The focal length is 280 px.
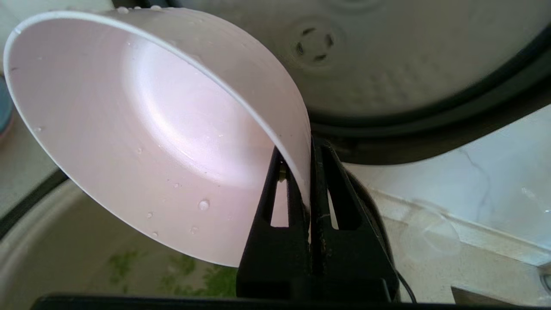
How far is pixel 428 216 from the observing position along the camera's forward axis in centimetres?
47.4

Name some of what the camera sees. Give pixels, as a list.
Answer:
- bowl [141,128]

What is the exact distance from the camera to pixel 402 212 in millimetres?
480
